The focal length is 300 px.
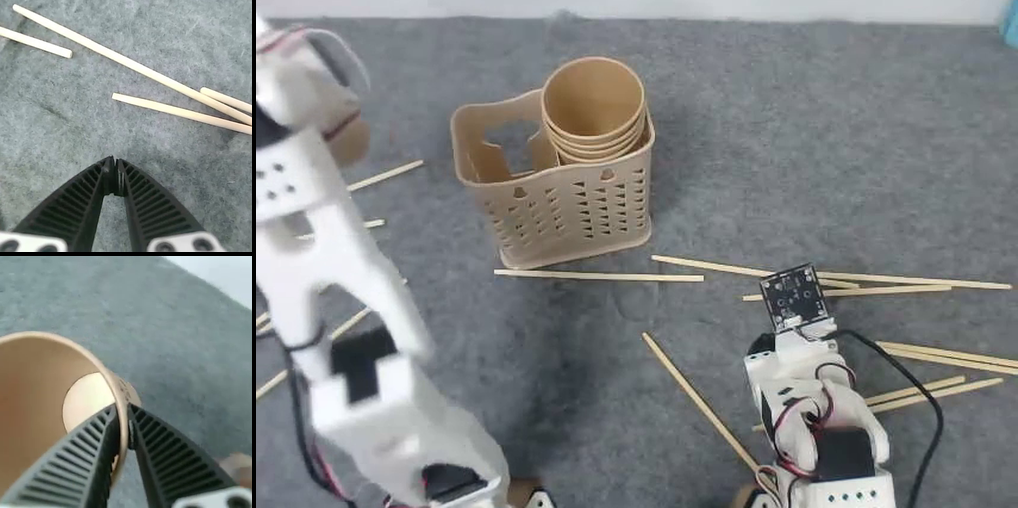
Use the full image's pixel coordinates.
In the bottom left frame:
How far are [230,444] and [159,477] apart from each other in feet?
0.967

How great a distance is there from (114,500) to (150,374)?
0.482 feet

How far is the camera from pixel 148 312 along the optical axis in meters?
0.384

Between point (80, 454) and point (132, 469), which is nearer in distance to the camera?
point (80, 454)

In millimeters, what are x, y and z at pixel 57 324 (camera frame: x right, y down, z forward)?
(-85, -71, 377)

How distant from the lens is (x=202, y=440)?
0.355 metres

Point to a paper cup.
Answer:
[12, 405]

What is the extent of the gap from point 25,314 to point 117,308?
4.45 inches

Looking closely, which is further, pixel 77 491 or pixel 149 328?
pixel 149 328

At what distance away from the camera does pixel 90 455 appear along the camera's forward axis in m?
0.100

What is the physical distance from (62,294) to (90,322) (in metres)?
0.052

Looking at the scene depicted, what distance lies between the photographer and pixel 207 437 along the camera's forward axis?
35.5 cm

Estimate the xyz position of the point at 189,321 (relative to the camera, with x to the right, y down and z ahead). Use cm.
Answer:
(8.3, -7.8, 38.2)

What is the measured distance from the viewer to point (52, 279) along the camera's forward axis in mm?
387

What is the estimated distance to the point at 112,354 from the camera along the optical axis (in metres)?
0.369

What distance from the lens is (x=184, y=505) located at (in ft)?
0.247

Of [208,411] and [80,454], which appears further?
[208,411]

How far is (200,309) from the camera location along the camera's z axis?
15.25 inches
